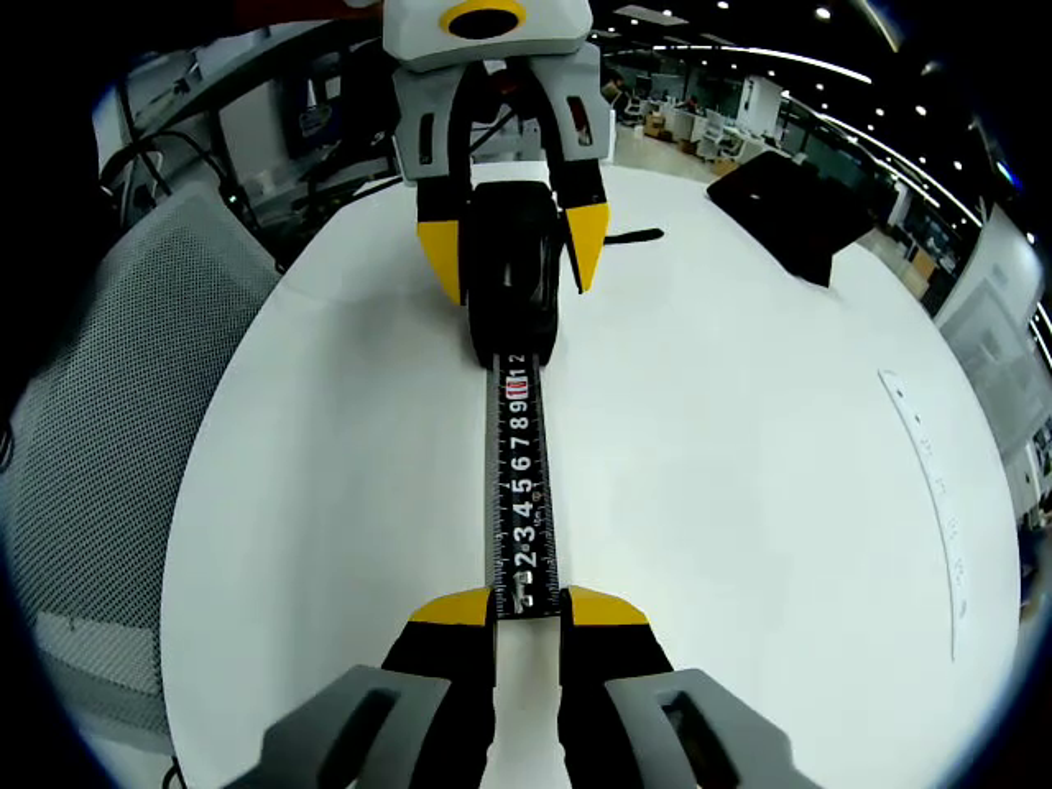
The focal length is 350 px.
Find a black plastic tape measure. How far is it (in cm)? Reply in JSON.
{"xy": [523, 526], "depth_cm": 12.9}
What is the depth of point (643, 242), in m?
0.264
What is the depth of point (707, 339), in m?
0.201
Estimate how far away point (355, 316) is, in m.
0.219
